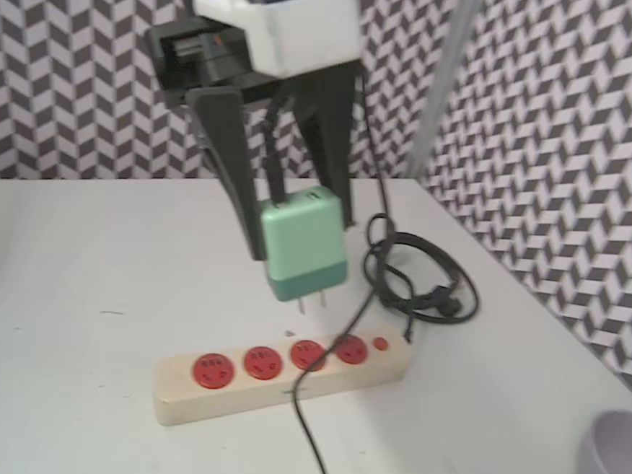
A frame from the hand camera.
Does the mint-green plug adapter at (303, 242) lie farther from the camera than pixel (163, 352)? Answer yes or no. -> No.
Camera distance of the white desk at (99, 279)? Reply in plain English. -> Maybe 0.504 m.
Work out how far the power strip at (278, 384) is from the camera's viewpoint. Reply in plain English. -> Depth: 0.430 m.
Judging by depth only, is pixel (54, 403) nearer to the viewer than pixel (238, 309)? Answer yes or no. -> Yes.
